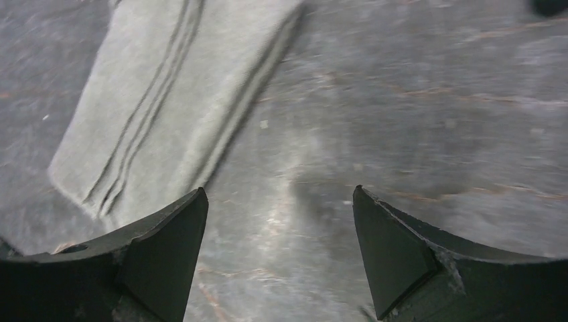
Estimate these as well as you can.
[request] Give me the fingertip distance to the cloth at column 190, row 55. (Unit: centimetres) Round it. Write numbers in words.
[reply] fifteen centimetres
